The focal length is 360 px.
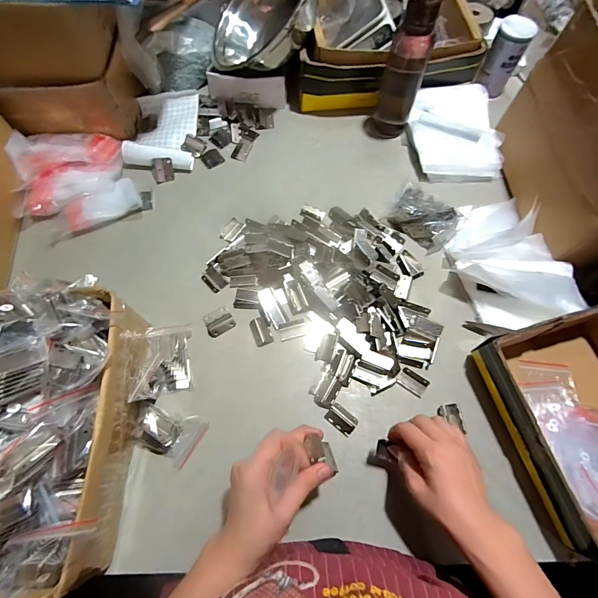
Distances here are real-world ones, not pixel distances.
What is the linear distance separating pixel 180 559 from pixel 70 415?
226 mm

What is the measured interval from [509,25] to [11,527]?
1028 millimetres

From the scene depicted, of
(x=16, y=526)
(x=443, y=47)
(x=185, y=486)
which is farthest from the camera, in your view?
(x=443, y=47)

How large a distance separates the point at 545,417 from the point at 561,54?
51.9cm

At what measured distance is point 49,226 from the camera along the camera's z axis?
58.0cm

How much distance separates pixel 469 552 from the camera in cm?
35.2

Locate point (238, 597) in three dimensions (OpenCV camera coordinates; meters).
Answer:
(-0.047, 0.230, 0.276)

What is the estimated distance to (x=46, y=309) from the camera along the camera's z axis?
1.238 feet

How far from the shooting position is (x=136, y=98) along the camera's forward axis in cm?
67.7

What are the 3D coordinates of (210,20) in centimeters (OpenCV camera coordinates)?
(-19.4, -60.7, 76.2)

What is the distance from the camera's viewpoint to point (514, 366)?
1.658 ft

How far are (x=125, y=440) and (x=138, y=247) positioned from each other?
307 mm

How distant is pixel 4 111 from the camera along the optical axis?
0.565 meters

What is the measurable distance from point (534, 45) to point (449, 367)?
29.13 inches

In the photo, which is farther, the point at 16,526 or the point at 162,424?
the point at 162,424

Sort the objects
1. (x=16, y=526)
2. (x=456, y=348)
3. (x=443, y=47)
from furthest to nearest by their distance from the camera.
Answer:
(x=443, y=47)
(x=456, y=348)
(x=16, y=526)

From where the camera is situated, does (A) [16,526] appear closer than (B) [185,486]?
Yes

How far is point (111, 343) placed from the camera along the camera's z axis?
1.319 ft

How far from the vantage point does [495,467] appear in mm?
479

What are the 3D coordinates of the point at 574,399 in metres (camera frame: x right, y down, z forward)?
(0.364, 0.133, 0.487)

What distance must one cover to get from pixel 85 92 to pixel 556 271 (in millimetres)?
800

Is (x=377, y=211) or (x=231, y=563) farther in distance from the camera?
(x=377, y=211)

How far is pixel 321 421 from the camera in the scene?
18.99 inches
